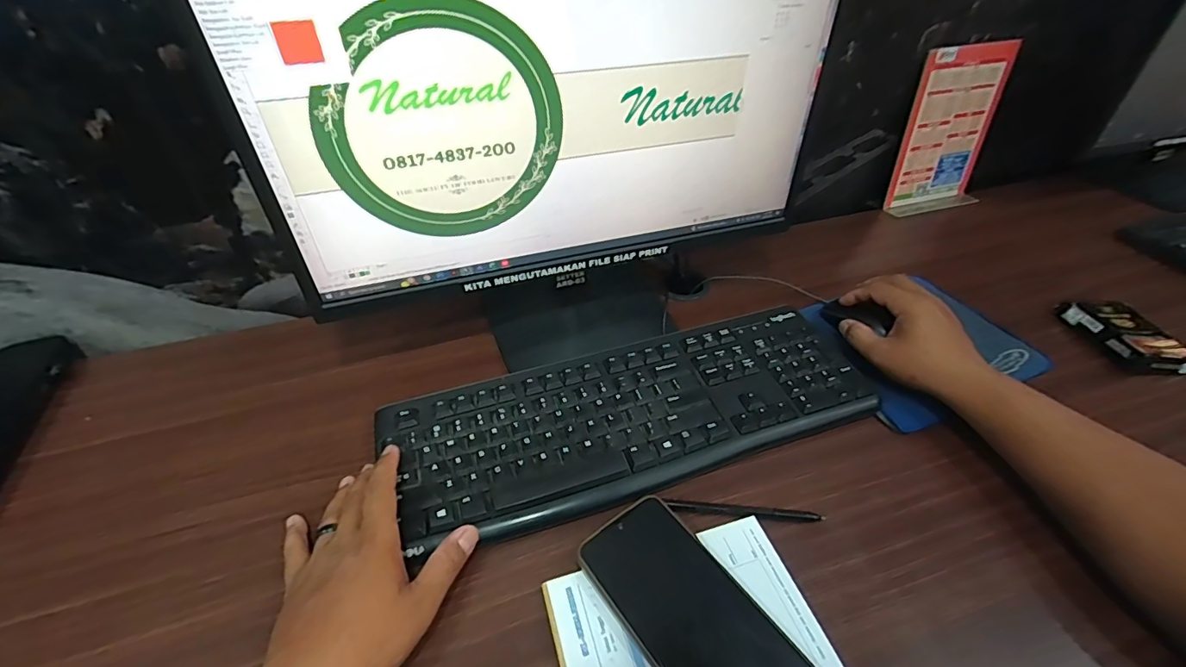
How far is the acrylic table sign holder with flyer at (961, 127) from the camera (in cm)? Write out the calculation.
Opposite edges: (975, 43), (926, 212)
True size: about 25.0 cm
Apparent size = sqrt((975 - 926)^2 + (212 - 43)^2) = 176 px
Focal length: about 500 px
Distance from the camera = focal length * true size / apparent size = 500 * 25.0 / 176 = 71.0 cm
